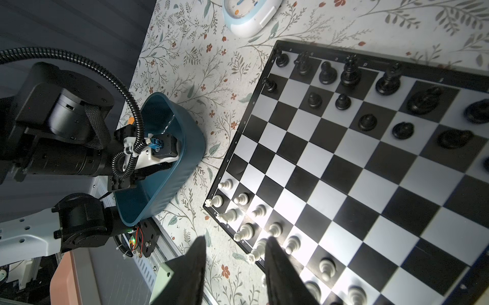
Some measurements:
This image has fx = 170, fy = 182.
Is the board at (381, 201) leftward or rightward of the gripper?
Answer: Right, I think.
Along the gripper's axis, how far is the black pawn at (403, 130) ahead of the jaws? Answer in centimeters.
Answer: Looks like 8.9 cm.
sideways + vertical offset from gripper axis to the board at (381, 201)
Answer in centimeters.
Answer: Move 15.1 cm right and 3.8 cm down.
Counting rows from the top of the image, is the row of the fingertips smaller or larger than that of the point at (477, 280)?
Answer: The row number is smaller for the fingertips.
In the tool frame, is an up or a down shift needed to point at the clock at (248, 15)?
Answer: The gripper should go up.
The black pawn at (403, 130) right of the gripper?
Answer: Yes.
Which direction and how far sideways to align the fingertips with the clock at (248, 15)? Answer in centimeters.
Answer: For the clock at (248, 15): 2.3 cm right.
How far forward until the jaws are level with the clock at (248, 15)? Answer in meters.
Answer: Roughly 0.263 m.
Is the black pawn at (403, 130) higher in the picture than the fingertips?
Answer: Yes.
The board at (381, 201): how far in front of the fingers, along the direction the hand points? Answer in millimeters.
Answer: The board at (381, 201): 71 mm.
